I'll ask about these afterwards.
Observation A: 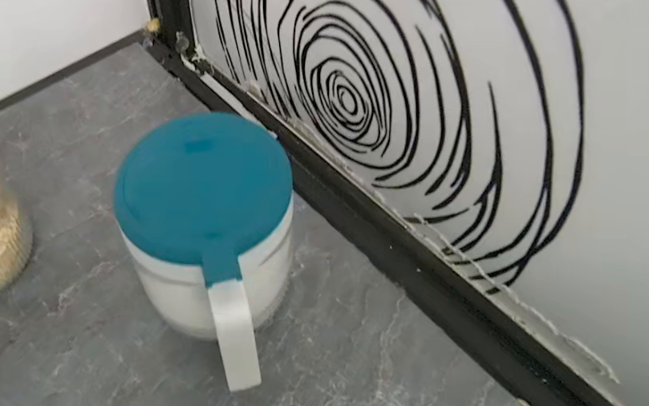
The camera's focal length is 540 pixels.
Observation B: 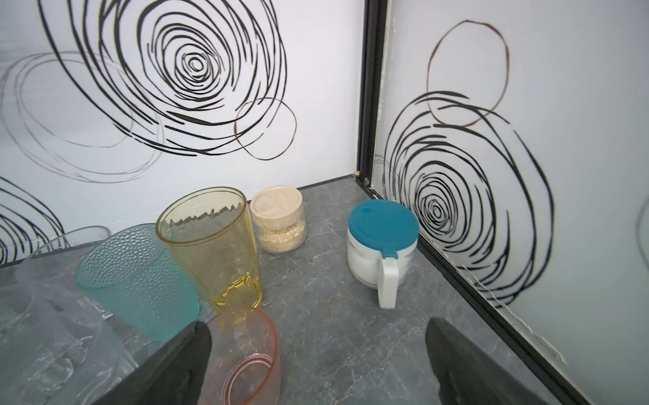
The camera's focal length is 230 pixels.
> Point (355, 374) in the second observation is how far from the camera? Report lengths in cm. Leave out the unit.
22.8
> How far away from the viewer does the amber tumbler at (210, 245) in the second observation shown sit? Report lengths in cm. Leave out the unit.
20.1
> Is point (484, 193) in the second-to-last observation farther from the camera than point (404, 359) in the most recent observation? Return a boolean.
True
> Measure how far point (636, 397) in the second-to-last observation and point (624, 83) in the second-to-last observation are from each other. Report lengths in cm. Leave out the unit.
16.1
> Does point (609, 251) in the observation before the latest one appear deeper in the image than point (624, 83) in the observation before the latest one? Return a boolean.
True
